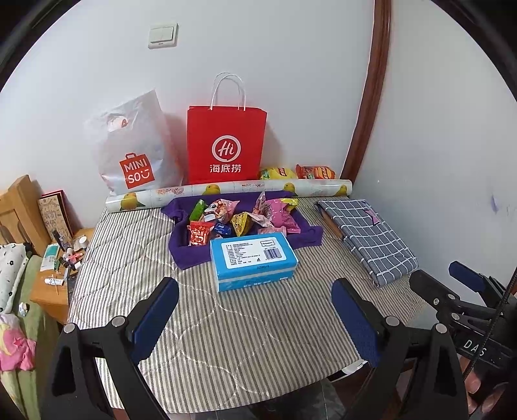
the blue box physical width:
0.097 meters.
the blue box major axis length:
0.157 meters.
the purple cloth distance from viewpoint:
0.383 meters.
the white plastic bag @ (130, 139) distance from lens:
0.398 meters.
farther from lens, the red paper bag @ (225, 137) or the blue box:
The red paper bag.
